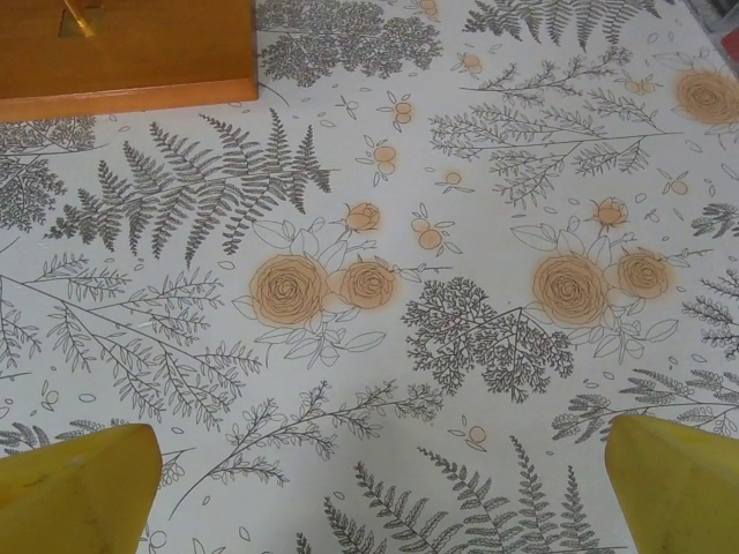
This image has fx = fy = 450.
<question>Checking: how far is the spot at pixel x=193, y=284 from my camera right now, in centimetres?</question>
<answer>Approximately 23.4 centimetres.</answer>
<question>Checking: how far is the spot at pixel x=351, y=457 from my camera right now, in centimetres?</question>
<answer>Approximately 20.4 centimetres.</answer>
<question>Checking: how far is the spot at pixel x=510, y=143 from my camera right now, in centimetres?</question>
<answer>Approximately 27.1 centimetres.</answer>
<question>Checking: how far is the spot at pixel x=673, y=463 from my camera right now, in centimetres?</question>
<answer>Approximately 7.3 centimetres.</answer>
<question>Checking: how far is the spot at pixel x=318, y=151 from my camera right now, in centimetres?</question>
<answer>Approximately 26.7 centimetres.</answer>
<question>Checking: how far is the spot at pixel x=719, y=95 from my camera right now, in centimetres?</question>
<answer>Approximately 28.7 centimetres.</answer>
